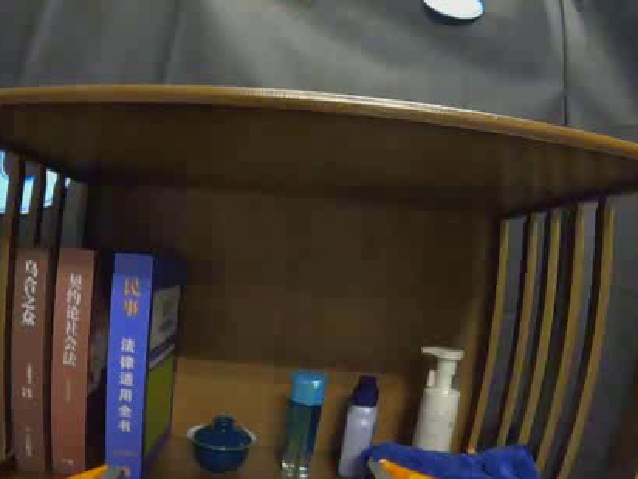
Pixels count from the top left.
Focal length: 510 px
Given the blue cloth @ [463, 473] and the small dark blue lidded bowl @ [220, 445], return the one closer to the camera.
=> the blue cloth
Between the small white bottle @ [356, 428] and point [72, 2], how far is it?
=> 114.5 cm
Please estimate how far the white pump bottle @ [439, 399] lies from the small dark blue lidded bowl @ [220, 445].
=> 25.1 cm
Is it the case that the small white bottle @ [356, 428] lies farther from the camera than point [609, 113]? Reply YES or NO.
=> NO
